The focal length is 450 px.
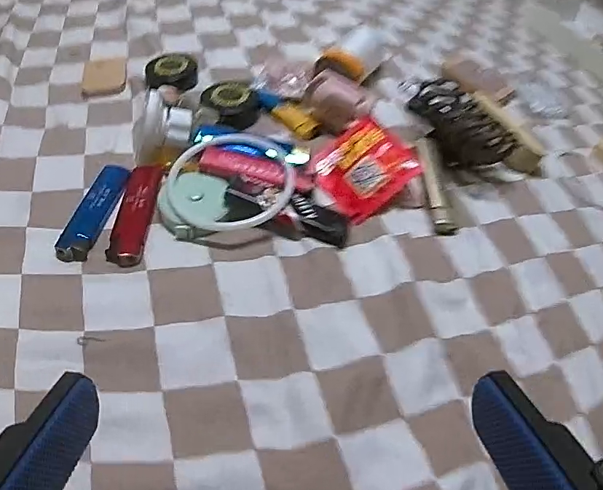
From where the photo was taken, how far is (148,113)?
28.1 cm

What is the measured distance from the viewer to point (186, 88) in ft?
1.212

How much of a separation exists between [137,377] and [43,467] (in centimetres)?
14.0

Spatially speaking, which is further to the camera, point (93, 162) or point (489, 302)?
point (93, 162)

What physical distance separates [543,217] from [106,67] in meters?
0.411

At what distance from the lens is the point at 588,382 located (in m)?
0.235

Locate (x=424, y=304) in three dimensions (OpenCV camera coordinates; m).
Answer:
(0.073, 0.035, 0.259)

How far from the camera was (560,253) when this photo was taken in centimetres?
30.2

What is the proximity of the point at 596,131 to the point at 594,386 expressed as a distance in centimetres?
34.9

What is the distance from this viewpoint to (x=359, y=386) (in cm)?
22.2

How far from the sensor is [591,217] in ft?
1.106

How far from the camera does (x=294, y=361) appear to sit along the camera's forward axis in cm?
22.8

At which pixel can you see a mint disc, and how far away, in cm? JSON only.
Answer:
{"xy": [198, 198], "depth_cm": 27.9}

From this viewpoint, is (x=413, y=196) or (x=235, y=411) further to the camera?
(x=413, y=196)

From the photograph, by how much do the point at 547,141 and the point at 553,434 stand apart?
411 millimetres

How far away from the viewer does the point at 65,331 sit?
0.216 meters

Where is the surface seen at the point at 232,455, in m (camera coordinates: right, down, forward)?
(-0.031, 0.098, 0.191)

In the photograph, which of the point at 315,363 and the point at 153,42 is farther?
the point at 153,42

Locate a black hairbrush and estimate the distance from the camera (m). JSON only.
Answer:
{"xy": [461, 121], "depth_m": 0.308}
